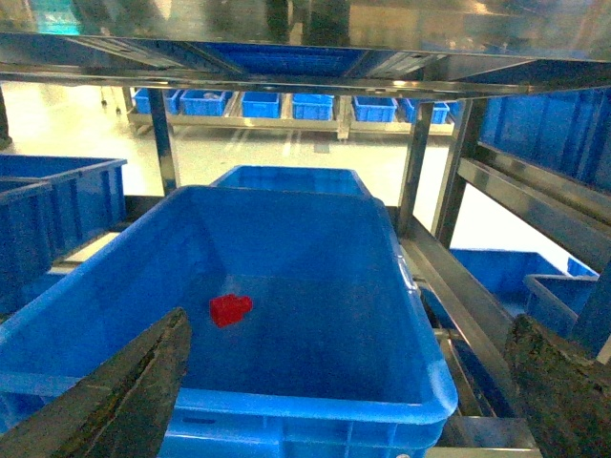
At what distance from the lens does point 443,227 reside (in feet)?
3.336

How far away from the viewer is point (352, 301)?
632 millimetres

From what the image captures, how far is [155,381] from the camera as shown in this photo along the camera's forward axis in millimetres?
84

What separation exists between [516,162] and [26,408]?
86.8 centimetres

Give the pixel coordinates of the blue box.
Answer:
(315, 405)

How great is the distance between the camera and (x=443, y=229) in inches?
40.18

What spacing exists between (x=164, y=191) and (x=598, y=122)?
960mm

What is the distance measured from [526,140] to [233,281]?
660mm

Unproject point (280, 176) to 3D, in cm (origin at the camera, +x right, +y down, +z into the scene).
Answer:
(-8.4, -17.1, 106.5)

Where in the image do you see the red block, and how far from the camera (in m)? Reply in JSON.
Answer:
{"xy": [230, 309], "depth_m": 0.562}

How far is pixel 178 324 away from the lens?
0.095 metres

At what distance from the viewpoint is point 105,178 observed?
972 mm

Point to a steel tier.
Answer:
(287, 83)

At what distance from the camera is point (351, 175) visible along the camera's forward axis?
102.0 centimetres

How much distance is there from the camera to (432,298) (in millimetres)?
769

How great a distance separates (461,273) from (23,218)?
80.2 cm

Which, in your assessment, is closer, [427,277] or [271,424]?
[271,424]

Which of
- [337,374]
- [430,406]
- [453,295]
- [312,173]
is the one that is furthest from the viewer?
[312,173]

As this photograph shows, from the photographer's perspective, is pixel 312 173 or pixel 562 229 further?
pixel 312 173

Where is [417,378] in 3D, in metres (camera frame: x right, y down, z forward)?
(0.082, 0.107, 0.293)
